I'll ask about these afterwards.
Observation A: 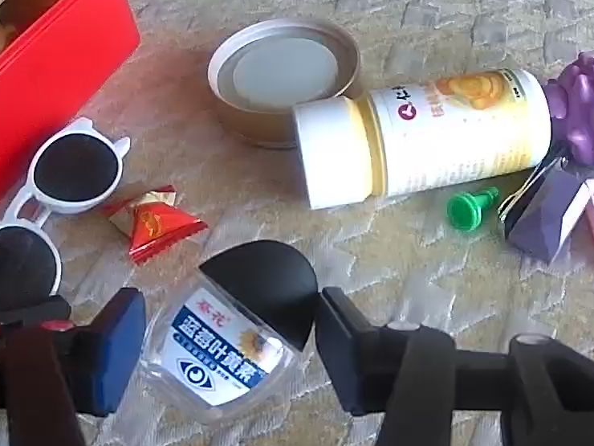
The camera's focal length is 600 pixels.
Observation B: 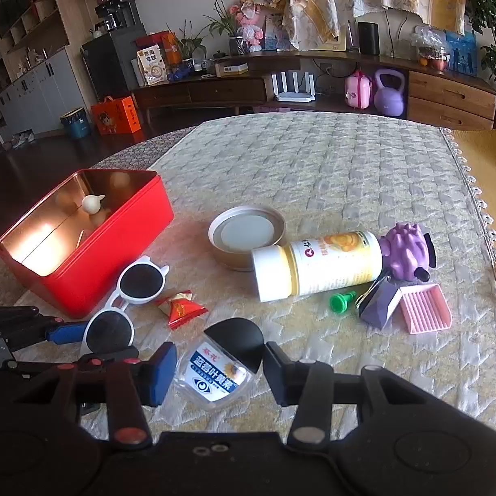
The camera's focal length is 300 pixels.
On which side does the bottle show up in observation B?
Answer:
Right.
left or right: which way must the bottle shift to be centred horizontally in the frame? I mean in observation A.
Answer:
Left.
